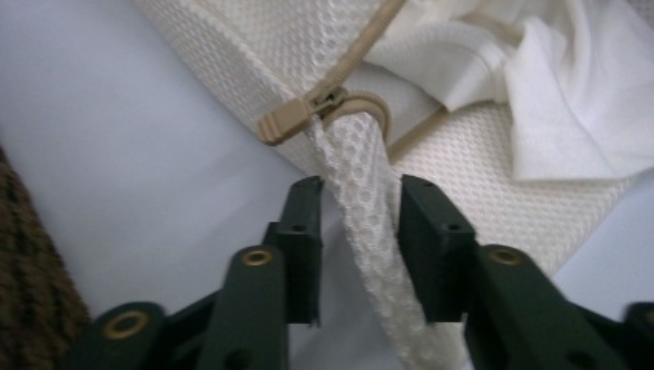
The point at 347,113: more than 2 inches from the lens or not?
yes
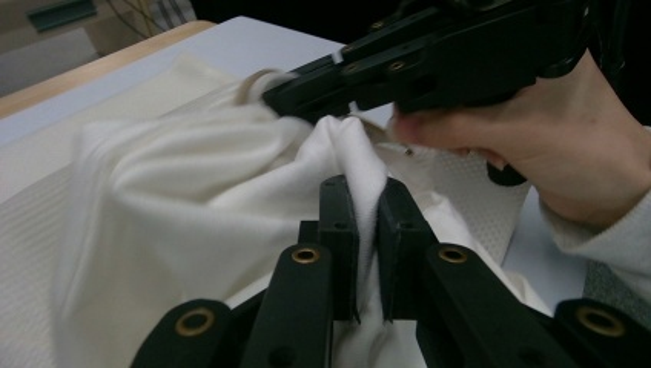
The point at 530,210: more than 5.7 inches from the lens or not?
yes
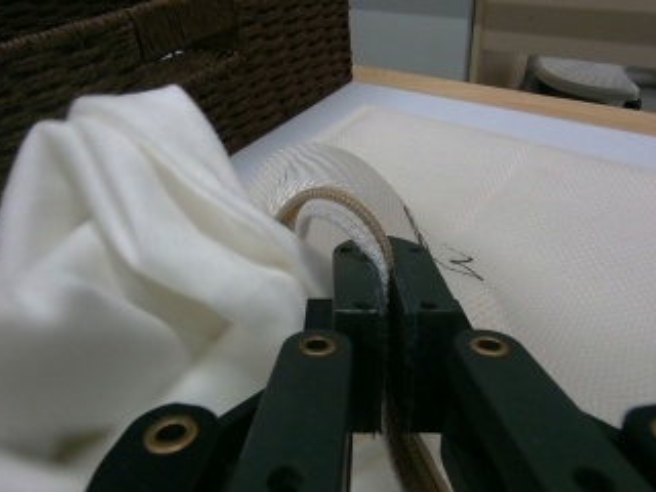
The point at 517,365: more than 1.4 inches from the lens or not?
yes
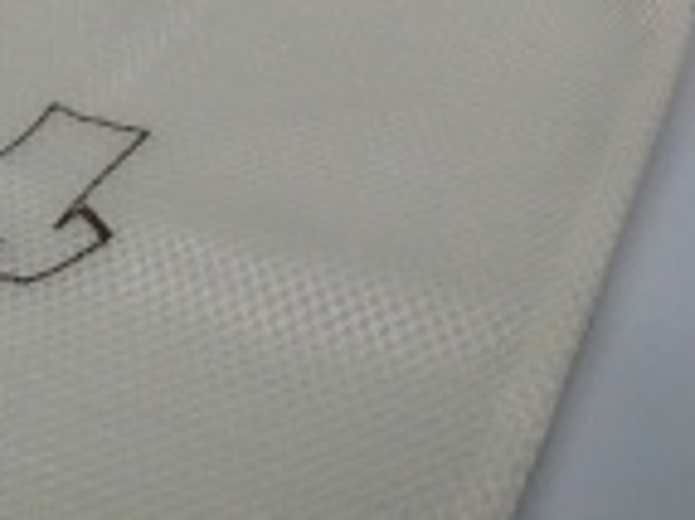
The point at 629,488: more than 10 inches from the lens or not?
no
